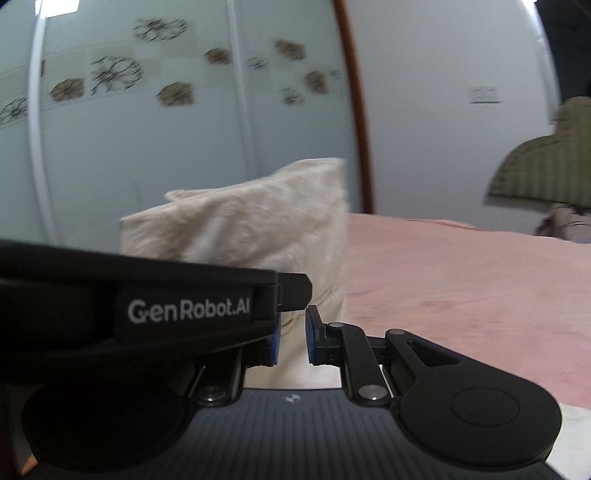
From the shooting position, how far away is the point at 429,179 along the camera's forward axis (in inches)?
56.53

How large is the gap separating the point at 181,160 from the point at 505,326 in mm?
1013

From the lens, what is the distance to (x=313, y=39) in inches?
48.44

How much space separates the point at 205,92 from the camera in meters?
0.875

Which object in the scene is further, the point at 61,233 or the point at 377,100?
the point at 377,100

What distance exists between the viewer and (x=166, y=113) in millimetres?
788

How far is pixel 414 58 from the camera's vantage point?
1219 millimetres

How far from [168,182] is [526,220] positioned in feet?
5.534

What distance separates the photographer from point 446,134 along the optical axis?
1.275 metres

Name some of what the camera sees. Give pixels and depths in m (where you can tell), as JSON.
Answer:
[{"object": "pants", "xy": [240, 225]}, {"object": "pink bed sheet", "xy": [461, 280], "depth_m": 0.480}]

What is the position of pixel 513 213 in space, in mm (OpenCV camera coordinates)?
(1158, -199, 1129)

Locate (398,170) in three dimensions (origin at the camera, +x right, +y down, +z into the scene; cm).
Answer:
(62.0, -49.4, 155.3)

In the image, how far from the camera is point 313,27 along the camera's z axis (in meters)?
1.212

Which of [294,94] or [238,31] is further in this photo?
[294,94]

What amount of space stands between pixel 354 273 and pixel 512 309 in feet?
1.119

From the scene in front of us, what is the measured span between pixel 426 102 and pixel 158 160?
1.414 meters

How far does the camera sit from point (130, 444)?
3.6 centimetres

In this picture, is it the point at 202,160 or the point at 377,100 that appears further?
the point at 377,100
